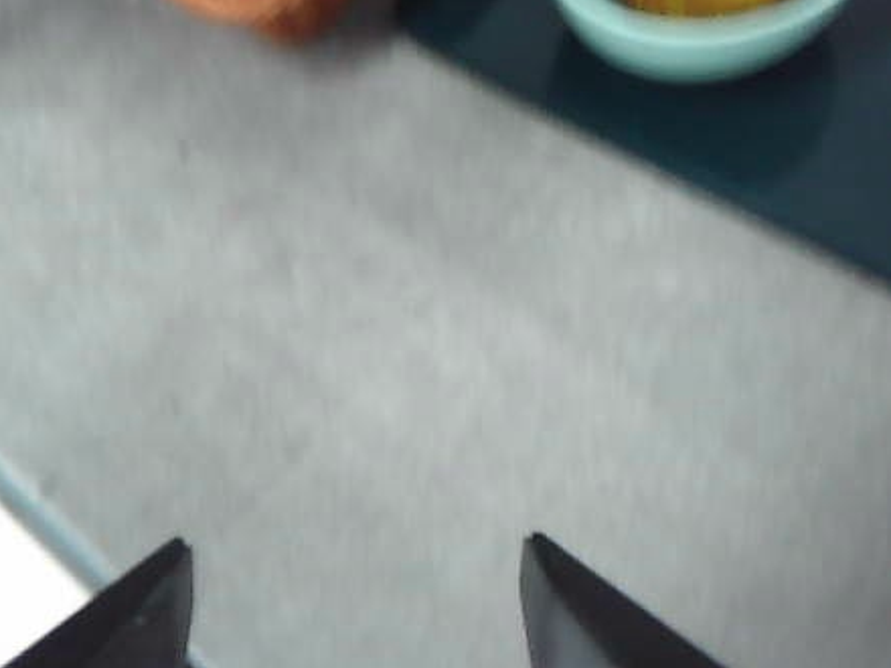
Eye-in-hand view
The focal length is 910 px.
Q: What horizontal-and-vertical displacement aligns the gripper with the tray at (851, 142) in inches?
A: right by 7.0 / up by 0.8
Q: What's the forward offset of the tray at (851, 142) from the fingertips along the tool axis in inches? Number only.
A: 9.0
